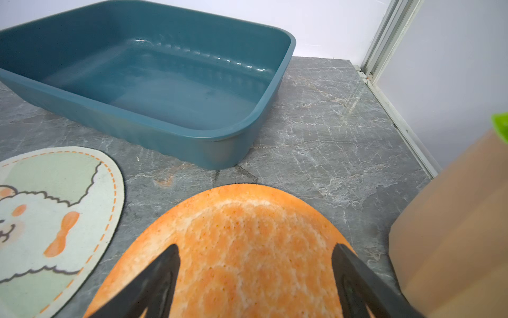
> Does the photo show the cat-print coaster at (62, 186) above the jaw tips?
yes
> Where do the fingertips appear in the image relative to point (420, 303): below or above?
above
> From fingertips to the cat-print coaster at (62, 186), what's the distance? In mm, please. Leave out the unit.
218
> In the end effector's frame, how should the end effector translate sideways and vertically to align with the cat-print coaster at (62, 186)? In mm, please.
left: 199 and down: 20
